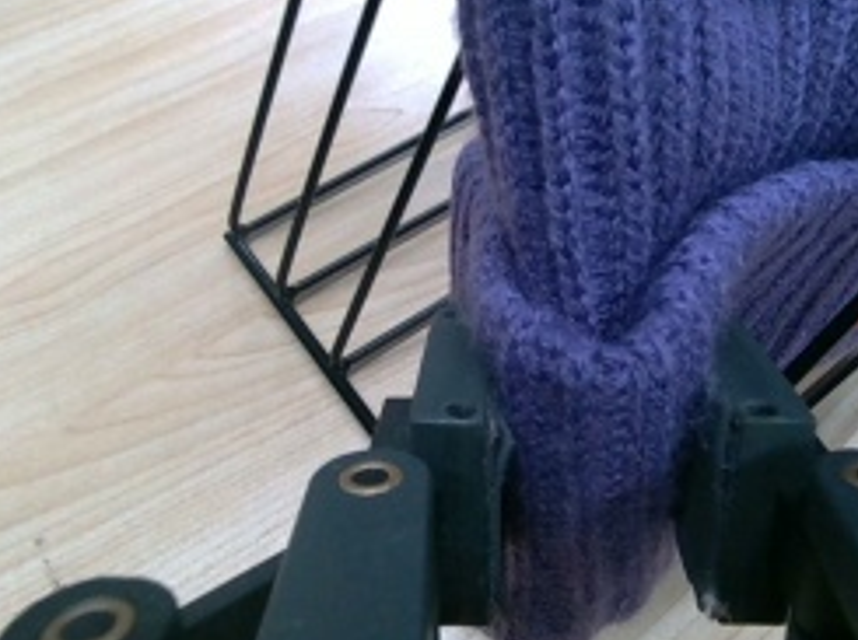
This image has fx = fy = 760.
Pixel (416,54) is 0 centimeters above the table.
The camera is 21 centimeters above the table.
